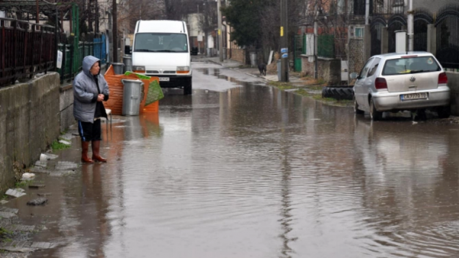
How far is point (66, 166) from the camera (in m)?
11.164
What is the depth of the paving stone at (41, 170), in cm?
1057.8
